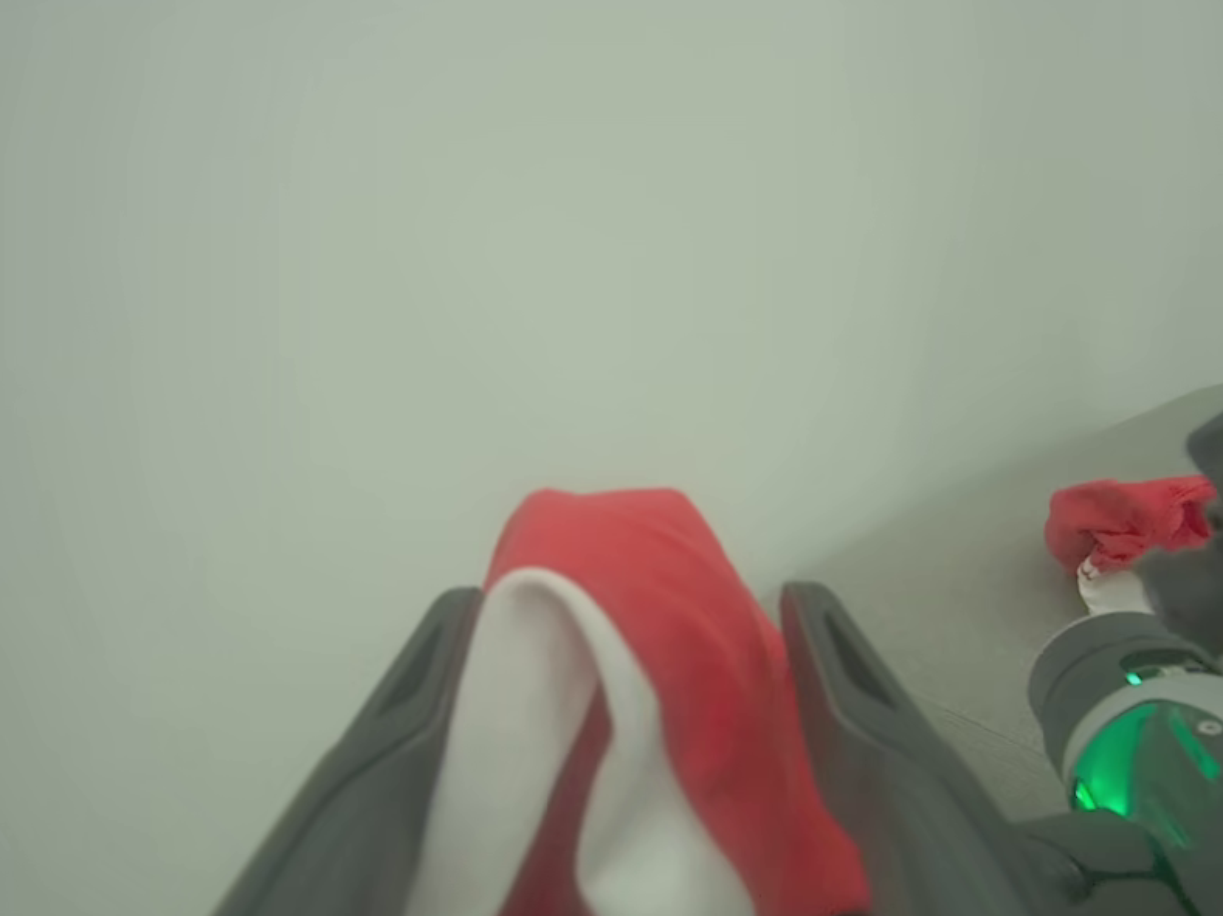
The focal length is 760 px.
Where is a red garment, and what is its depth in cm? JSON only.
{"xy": [1118, 519], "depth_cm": 50.0}
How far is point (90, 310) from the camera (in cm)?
47.3
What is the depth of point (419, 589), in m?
0.673
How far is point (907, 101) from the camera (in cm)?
83.0
